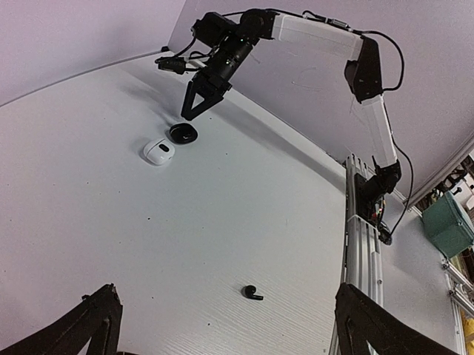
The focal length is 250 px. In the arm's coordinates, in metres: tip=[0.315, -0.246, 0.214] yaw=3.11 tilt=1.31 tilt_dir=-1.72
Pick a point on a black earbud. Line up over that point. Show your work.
Black earbud: pixel (249, 291)
Spot straight below the gripper: (150, 350)
Gap right in the picture ≈ 0.122 m
Gap up in the picture ≈ 0.097 m
Picture right, in the arm's axes = (cos(yaw), sin(yaw)) = (cos(3.11), sin(3.11)) = (-1.000, 0.032)
Picture up, in the arm's axes = (-sin(yaw), cos(yaw)) = (-0.032, -1.000)
Move = gap right × picture right + gap up × picture up = 0.122 × (-1.000, 0.032) + 0.097 × (-0.032, -1.000) = (-0.125, -0.093) m
Goal = tip + move = (0.315, -0.246) + (-0.125, -0.093) = (0.190, -0.339) m
Distance to move = √((-0.125)² + (-0.093)²) = 0.156 m
Lined up before moving (within 0.02 m)? 0.156 ≥ 0.02, so no
